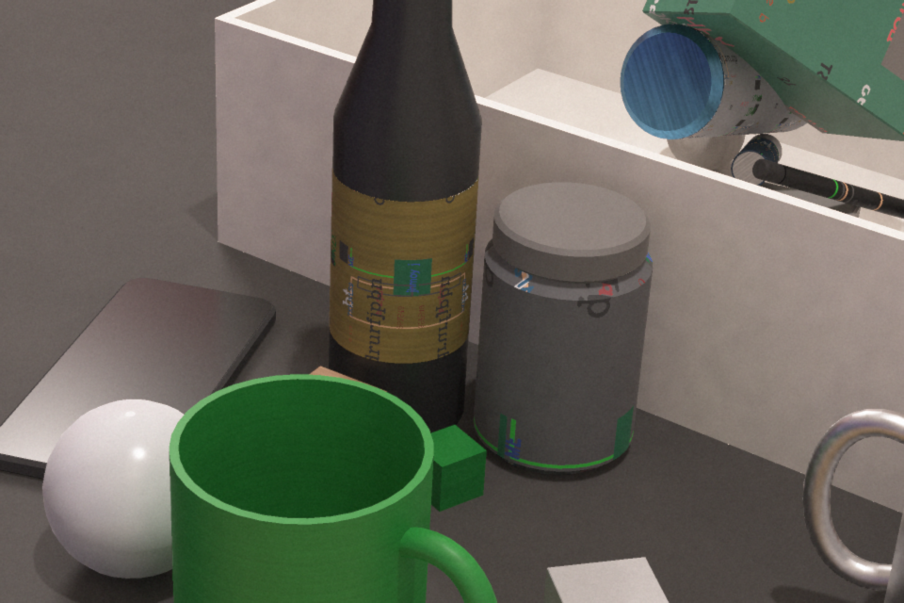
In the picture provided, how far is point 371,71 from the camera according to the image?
722 millimetres

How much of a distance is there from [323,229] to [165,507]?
0.253 metres

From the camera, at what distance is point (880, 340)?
0.739 m

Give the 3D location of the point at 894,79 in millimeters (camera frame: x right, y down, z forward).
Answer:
(206, -103, 864)

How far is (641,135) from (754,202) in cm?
32.8

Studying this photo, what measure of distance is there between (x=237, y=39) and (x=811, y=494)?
0.363 metres

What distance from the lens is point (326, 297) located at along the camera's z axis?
2.939ft

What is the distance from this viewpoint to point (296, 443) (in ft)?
2.145

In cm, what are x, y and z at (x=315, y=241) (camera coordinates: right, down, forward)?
(-6.6, -2.9, 89.9)

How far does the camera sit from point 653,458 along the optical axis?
791 millimetres

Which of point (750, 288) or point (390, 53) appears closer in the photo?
point (390, 53)

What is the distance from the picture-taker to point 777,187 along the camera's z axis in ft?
2.919

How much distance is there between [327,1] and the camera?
0.940 meters

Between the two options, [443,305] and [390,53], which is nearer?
[390,53]

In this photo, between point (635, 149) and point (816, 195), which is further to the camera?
point (816, 195)

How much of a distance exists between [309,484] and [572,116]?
0.475m

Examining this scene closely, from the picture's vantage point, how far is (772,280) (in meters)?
0.757
